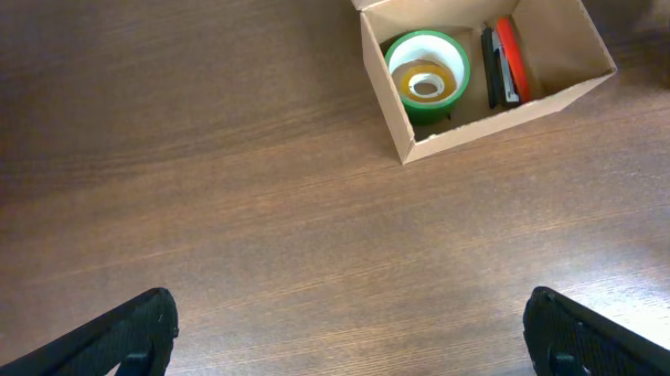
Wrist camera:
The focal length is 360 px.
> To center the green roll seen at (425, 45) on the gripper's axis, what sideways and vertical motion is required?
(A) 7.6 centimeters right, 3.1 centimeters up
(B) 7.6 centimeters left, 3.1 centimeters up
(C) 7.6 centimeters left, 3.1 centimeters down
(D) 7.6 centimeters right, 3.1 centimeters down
A
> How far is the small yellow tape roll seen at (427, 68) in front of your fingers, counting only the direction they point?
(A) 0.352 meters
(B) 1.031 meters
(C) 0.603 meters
A
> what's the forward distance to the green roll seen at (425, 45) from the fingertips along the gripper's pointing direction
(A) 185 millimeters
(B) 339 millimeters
B
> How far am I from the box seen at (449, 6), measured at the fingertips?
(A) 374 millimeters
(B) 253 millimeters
A
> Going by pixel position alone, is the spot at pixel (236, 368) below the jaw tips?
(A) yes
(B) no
A
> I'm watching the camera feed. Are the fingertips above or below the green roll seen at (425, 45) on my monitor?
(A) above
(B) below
B
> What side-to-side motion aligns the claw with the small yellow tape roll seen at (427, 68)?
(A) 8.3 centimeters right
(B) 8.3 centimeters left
A
